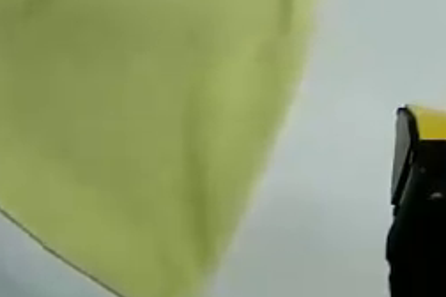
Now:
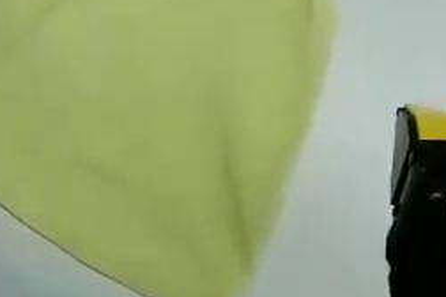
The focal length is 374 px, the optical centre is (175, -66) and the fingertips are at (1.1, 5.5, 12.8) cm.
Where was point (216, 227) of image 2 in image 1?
[181, 227]
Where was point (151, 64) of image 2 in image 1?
[132, 64]
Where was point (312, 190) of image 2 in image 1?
[278, 195]
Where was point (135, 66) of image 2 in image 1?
[117, 65]
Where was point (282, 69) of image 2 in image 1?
[257, 77]
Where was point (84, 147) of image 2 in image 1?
[63, 142]
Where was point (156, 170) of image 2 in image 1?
[129, 168]
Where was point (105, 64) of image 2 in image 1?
[89, 61]
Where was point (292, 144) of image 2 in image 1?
[261, 150]
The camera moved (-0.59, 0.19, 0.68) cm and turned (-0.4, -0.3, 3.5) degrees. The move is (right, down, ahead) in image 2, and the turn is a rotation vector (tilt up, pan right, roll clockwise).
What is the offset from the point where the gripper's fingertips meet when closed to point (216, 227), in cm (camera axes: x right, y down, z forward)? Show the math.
In image 1: (181, 227)
Lens distortion: too large to triangulate
Depth ≈ 12.8 cm
Right of the camera ≈ 1.8 cm
Down from the camera ≈ 13.1 cm
Offset = (right, down, depth) - fingertips = (1.8, 13.1, 12.8) - (1.1, 5.5, 12.8) = (0.7, 7.6, 0.0) cm
Between the fingers? no
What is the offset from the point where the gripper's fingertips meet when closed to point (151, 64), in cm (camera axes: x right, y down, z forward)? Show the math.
In image 1: (132, 64)
Lens distortion: small
With the camera's turn undone = (132, 64) rotated by (0.4, 0.3, -3.5) degrees = (142, 63)
Shift in x = 142 - 151 = -9 px, too small to triangulate
Depth ≈ 20.4 cm
Right of the camera ≈ -1.4 cm
Down from the camera ≈ 7.4 cm
Offset = (right, down, depth) - fingertips = (-1.4, 7.4, 20.4) - (1.1, 5.5, 12.8) = (-2.5, 1.9, 7.6) cm
Between the fingers? no
